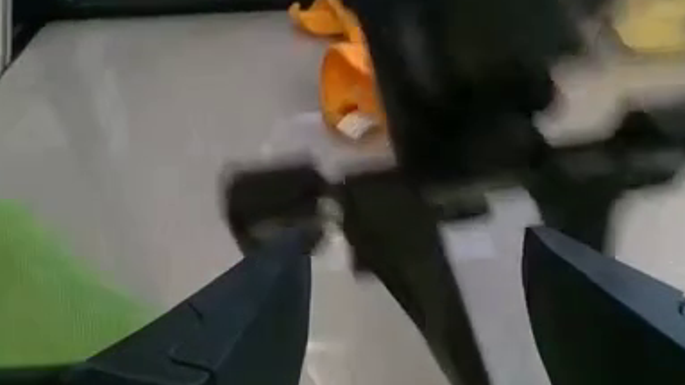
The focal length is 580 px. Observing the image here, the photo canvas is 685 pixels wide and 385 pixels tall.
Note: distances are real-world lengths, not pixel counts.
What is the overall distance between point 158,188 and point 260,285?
0.344m

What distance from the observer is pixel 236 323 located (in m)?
0.070

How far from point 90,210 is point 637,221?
354mm

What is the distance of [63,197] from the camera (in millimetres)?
400

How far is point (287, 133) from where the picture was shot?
1.469ft

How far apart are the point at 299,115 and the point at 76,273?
0.214 metres

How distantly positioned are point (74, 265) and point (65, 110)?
0.217 meters

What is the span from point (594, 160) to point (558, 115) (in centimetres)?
28.6

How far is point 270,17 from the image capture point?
2.000 ft

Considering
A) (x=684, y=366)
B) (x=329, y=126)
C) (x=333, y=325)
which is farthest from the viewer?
(x=329, y=126)

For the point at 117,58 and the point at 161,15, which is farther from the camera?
the point at 161,15

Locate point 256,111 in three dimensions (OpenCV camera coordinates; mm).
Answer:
(-69, -66, 473)

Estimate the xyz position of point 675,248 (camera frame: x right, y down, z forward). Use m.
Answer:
(0.202, 0.034, 0.347)

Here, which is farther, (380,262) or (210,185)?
(210,185)

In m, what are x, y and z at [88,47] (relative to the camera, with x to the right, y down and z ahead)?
(-0.248, -0.142, 0.570)

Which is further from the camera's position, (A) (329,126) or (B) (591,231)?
(A) (329,126)

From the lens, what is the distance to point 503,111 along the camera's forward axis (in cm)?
18.9

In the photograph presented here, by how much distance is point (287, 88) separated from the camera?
19.65 inches

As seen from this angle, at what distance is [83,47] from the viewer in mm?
570

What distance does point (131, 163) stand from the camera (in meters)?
0.427

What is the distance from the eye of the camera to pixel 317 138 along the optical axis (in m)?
0.443

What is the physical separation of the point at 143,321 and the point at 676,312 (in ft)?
0.869

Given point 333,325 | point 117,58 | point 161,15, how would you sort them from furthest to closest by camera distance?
point 161,15
point 117,58
point 333,325
